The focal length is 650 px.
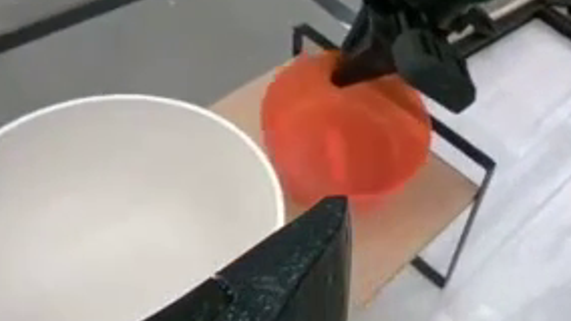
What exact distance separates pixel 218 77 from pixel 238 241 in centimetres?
166.7

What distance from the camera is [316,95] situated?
1.539 feet

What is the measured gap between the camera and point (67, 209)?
0.345m

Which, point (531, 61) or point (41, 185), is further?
point (531, 61)

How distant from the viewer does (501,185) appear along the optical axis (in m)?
0.681

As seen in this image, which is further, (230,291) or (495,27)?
(495,27)

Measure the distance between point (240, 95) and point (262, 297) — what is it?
45.1cm

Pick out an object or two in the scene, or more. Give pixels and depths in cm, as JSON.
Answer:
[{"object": "red-orange bowl", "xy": [346, 133], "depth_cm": 45.6}]

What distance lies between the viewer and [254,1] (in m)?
2.230

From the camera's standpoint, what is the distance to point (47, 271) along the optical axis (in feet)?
1.099

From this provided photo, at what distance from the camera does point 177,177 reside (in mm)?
356

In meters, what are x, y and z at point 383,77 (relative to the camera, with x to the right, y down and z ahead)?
(0.069, -0.059, 0.452)

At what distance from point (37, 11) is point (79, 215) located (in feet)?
6.452

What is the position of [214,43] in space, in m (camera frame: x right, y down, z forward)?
(-0.214, -0.368, 2.077)

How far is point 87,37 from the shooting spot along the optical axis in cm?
207.3

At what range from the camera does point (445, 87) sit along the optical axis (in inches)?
14.41

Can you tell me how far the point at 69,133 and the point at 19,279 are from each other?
70 mm
